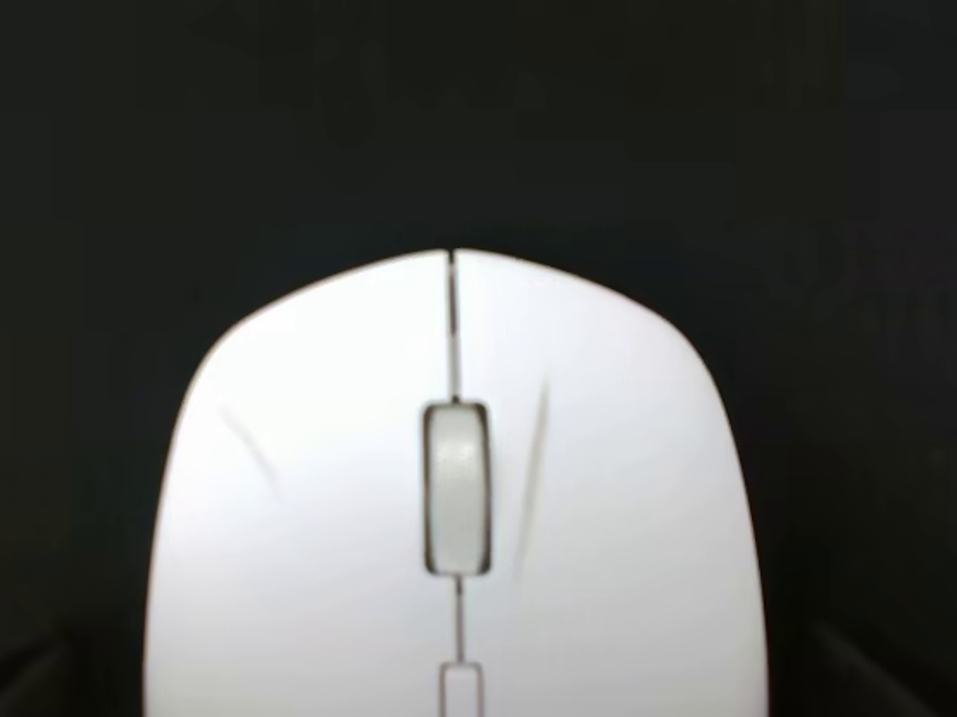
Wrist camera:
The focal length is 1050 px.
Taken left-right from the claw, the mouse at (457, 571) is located 0.2 cm right.
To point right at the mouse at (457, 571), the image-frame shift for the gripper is up.
